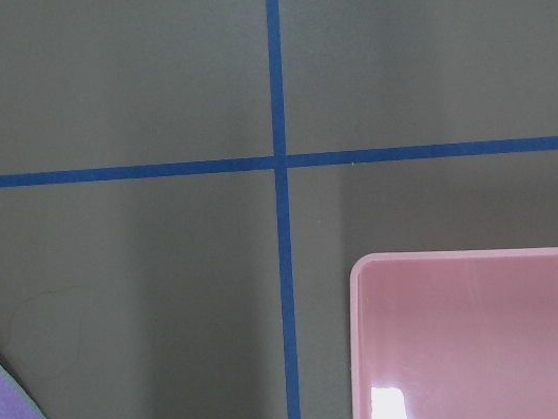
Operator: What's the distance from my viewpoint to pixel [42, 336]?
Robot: 15.8 in
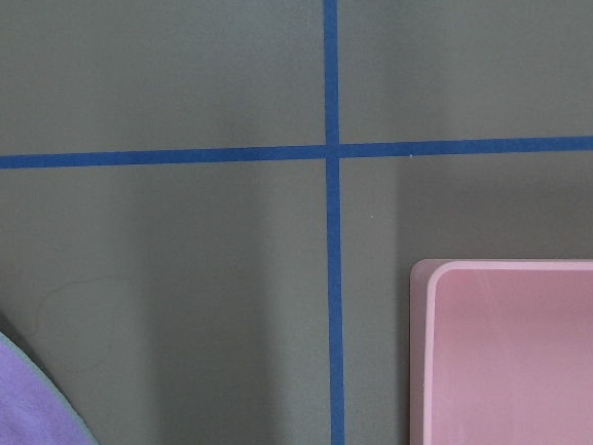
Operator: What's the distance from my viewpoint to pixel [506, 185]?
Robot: 13.4 in
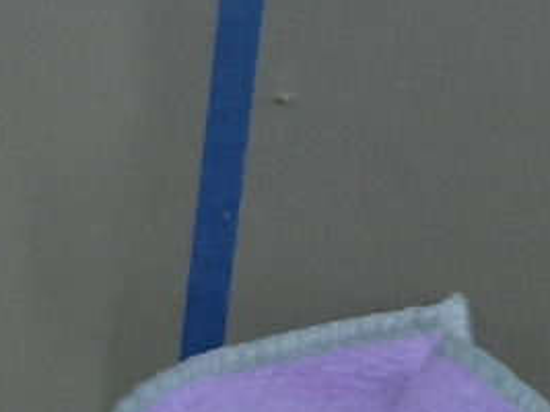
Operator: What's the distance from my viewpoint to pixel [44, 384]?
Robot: 8.9 in
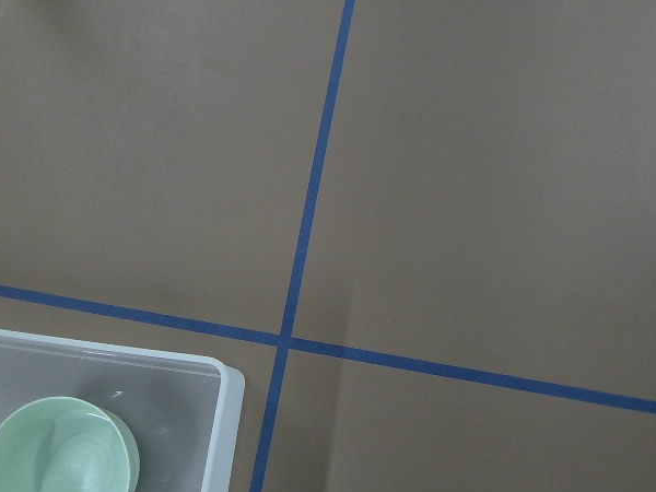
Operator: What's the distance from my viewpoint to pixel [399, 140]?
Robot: 18.6 in
